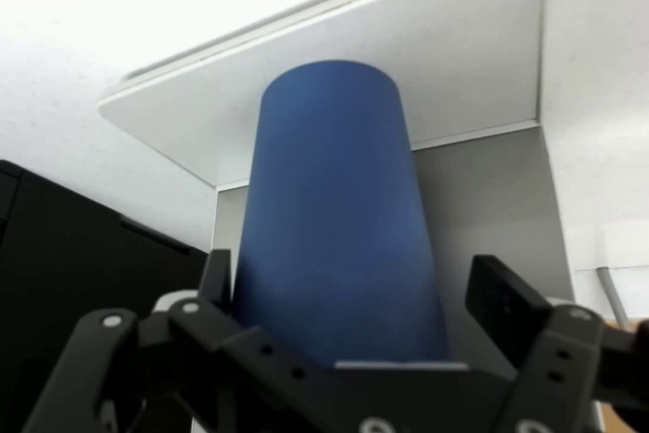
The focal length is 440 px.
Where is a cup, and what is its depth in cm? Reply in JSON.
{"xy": [333, 181], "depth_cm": 14.3}
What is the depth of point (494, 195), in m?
0.194
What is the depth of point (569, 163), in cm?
26.9
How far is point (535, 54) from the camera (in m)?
0.157
